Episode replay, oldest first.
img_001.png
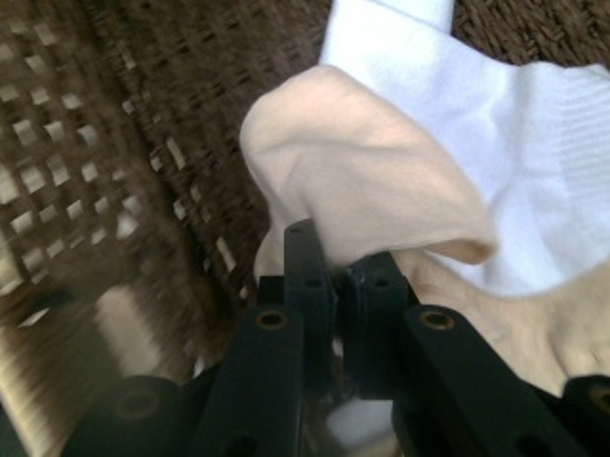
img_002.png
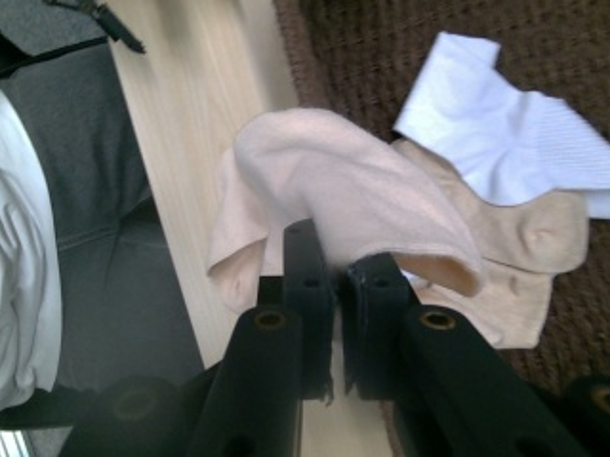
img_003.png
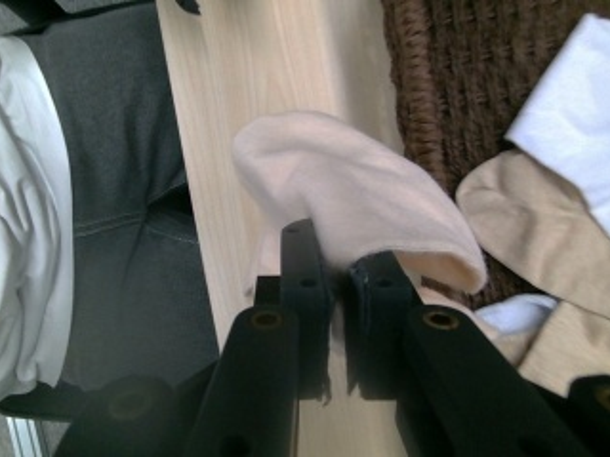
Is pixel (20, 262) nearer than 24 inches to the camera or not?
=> yes
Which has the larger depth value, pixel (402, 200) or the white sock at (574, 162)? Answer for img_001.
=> the white sock at (574, 162)
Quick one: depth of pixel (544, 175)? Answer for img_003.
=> 9.6 inches
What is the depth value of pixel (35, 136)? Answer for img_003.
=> 13.9 inches
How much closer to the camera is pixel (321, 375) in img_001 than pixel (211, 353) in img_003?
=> 12.0 inches
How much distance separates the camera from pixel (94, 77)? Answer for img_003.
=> 14.1 inches
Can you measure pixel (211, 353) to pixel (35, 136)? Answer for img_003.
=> 9.8 inches
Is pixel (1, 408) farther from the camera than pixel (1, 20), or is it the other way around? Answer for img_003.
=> pixel (1, 20)
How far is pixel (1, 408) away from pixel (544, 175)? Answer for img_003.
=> 25.4 inches
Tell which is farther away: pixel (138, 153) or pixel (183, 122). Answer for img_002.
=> pixel (138, 153)
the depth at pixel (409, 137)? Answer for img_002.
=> 12.3 inches
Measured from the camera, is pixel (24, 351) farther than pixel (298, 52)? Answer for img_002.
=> yes
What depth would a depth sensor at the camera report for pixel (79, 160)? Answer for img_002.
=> 16.6 inches
